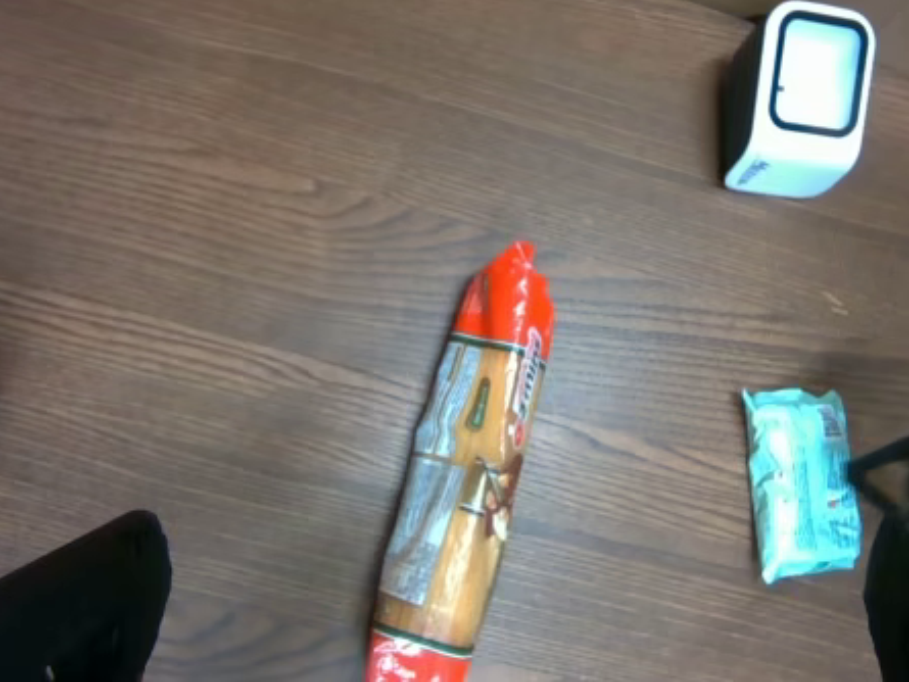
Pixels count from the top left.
Before I do anything, I need to know how wide the small white barcode scanner is.
A: 36 millimeters
B: 71 millimeters
C: 50 millimeters
D: 100 millimeters
D

